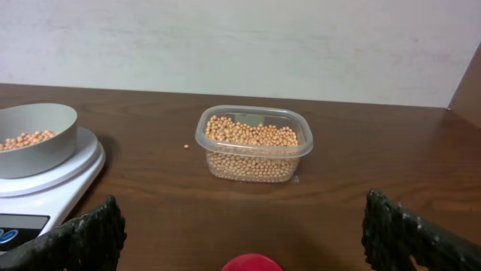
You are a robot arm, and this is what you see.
**Please find the distance between the bowl at (28, 160) and the gripper's fingertips. Tell me briefly.**
approx 11.1 inches

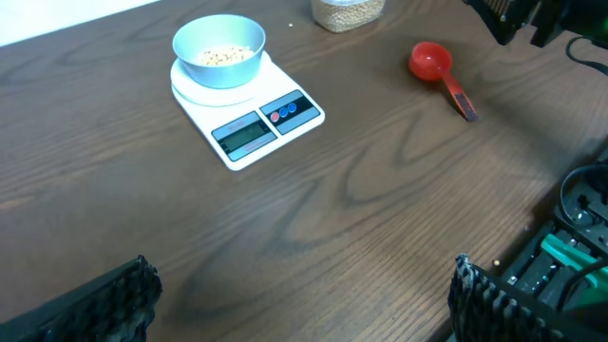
**Please find the distance between the white scale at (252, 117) and the gripper's fingertips. Tell me briefly.**
approx 13.3 inches

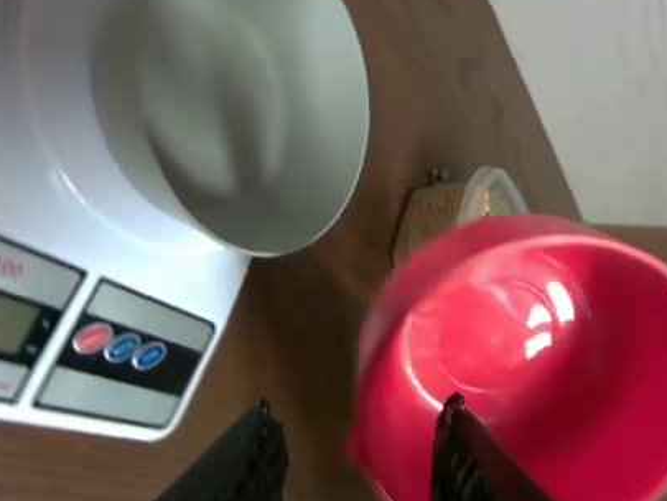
**Please find the distance between the scale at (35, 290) and the gripper's fingertips. Tell me briefly.**
approx 6.3 inches

